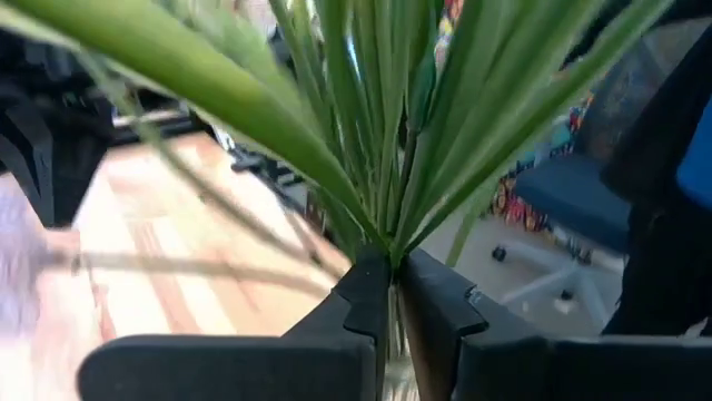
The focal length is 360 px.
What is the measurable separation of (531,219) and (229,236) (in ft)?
5.96

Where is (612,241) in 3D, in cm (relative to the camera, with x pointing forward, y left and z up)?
(108.8, -77.3, -11.3)

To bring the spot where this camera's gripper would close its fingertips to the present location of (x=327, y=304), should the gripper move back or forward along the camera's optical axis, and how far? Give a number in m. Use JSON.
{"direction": "back", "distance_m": 0.041}

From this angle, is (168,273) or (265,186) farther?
(265,186)

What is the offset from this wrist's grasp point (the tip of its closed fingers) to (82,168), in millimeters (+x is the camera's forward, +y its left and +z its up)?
(138, 201, 44)

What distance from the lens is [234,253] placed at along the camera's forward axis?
407 millimetres

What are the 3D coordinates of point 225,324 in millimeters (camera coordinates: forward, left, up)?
(322, 120, -108)

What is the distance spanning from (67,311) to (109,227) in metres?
0.14

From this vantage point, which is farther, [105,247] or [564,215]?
[564,215]

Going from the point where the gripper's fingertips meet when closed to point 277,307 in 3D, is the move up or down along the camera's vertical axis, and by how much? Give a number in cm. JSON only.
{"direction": "down", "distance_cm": 7.9}

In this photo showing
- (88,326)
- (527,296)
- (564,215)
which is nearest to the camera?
(88,326)

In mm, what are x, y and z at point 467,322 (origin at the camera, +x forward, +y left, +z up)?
(62, -19, -20)

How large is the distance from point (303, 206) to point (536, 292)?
51.23 inches

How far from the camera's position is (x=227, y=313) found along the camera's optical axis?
13.11 inches

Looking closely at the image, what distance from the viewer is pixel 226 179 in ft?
1.83

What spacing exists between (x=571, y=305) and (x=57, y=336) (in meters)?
1.63

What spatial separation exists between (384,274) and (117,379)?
0.06 m

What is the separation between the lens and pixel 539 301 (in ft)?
4.82

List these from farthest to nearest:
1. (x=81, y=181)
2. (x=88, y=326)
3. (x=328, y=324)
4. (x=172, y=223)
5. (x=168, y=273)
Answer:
(x=172, y=223), (x=168, y=273), (x=88, y=326), (x=81, y=181), (x=328, y=324)

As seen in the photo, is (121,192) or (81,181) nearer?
(81,181)

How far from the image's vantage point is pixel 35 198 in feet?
0.75

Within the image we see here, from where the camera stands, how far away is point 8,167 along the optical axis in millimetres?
233

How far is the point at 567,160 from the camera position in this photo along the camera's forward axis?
4.761 ft

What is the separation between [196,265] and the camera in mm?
388

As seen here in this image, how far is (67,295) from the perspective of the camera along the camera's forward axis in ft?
1.13

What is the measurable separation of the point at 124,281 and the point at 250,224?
0.488 ft

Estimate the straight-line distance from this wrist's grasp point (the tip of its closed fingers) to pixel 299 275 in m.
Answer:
0.28
